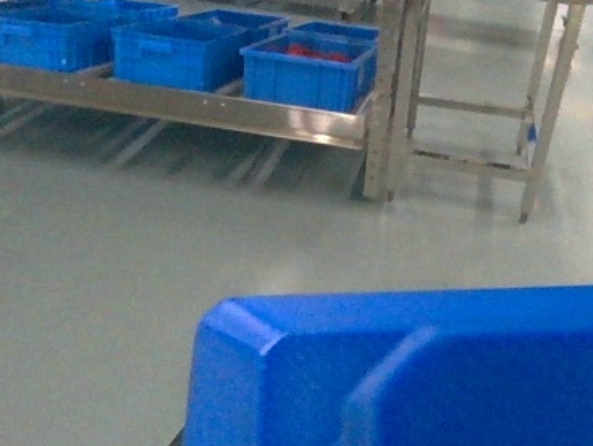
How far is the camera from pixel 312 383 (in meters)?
0.074

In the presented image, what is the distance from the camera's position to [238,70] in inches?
92.62

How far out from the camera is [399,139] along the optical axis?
214.1 centimetres

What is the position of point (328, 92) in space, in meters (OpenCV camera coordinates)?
(0.099, -0.388, 1.954)

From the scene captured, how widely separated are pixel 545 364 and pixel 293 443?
0.089 feet

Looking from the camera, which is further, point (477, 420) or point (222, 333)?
point (222, 333)

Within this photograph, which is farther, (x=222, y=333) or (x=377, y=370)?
(x=222, y=333)

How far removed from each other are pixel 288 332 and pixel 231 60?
2.305m

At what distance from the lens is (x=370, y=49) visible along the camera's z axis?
2276 mm

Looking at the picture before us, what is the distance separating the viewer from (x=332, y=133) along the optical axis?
198.5 centimetres

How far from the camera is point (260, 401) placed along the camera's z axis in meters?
0.072

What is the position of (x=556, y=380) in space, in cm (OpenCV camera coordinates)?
(2.5, 1.5, 6.0)

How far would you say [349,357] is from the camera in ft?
0.250

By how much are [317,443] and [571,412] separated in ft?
0.086

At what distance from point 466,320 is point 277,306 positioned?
0.030 meters

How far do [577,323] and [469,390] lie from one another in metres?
0.013

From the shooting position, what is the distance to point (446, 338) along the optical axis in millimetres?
59

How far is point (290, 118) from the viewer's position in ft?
6.568

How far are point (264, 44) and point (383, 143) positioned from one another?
505 millimetres

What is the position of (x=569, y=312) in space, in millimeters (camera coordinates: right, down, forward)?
(28, 9, 64)
